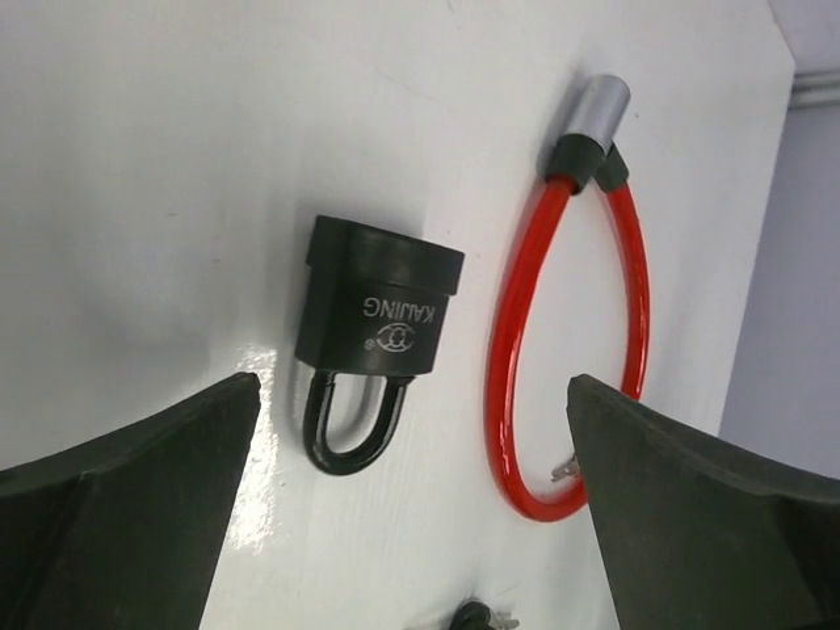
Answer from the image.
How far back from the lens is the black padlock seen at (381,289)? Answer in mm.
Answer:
161 millimeters, roughly.
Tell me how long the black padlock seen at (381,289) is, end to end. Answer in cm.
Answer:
It measures roughly 8.6 centimeters.
